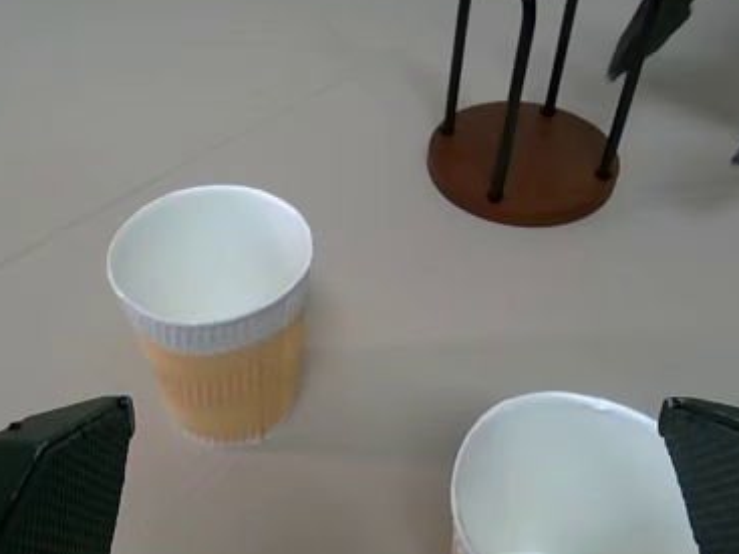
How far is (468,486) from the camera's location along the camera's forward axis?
0.766 ft

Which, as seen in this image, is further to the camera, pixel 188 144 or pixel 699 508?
pixel 188 144

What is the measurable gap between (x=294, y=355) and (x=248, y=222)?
55 millimetres

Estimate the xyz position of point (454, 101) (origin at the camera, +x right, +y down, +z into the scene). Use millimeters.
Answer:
(46, -96, 456)

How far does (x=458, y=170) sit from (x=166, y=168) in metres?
0.166

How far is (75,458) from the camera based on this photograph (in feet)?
0.258

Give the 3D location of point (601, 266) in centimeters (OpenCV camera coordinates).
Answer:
(11.4, -0.4, 40.5)

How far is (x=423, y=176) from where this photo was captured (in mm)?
456

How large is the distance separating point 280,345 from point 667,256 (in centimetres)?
22.4

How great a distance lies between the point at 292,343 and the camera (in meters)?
0.292

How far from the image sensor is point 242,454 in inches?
12.73

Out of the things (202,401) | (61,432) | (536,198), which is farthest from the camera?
(536,198)

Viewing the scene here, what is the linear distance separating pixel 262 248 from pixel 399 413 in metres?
0.094

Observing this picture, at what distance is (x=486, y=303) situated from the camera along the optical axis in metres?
0.388

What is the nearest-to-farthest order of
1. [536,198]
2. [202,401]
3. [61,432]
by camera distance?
[61,432], [202,401], [536,198]

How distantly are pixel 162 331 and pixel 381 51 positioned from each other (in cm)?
34.5

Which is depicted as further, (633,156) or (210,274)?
(633,156)

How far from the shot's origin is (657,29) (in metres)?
0.439

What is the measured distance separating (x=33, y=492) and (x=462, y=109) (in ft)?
1.468

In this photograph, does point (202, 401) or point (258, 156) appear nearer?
point (202, 401)

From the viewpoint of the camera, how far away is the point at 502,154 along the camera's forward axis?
41.6 centimetres

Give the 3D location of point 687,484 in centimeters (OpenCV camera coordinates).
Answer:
(4.0, 2.6, 10.0)

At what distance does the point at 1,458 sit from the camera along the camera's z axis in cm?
7.2
